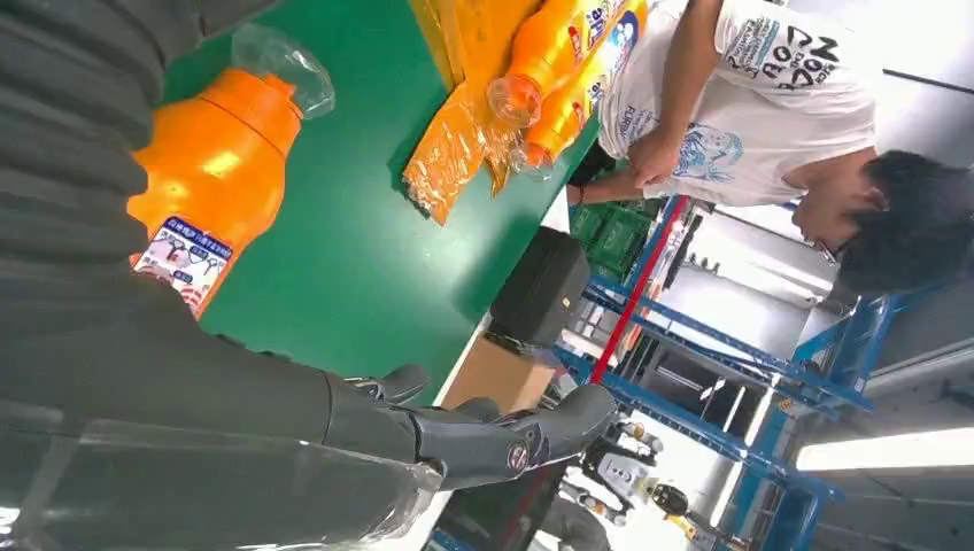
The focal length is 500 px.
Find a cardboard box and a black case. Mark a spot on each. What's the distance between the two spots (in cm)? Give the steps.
Cardboard box: at (502, 375), depth ≈ 90.1 cm
Black case: at (539, 295), depth ≈ 90.9 cm
Offset across the image ≈ 16.0 cm
Depth offset = 90.9 - 90.1 = 0.8 cm
Straight-line distance = sqrt(offset across the image^2 + depth offset^2) = sqrt(16.0^2 + 0.8^2) = 16.0 cm
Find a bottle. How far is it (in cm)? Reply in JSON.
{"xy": [559, 35], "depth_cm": 52.4}
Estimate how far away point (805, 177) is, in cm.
85.0
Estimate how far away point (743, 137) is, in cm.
86.1
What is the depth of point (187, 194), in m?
0.253
